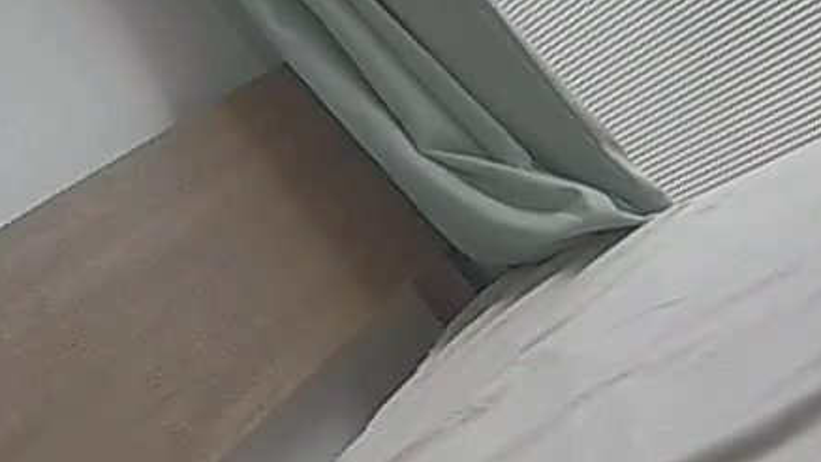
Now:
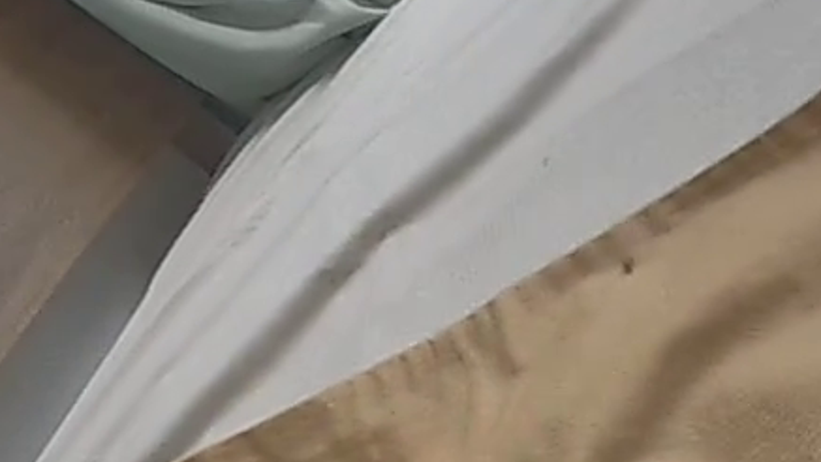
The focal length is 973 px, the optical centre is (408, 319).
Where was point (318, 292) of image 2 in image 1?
out of view
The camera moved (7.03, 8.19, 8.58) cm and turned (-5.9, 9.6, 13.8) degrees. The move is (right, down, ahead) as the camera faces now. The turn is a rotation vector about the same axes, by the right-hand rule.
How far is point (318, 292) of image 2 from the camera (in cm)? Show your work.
Same point in image 1: out of view, so can't triangulate
Depth ≈ 58.5 cm
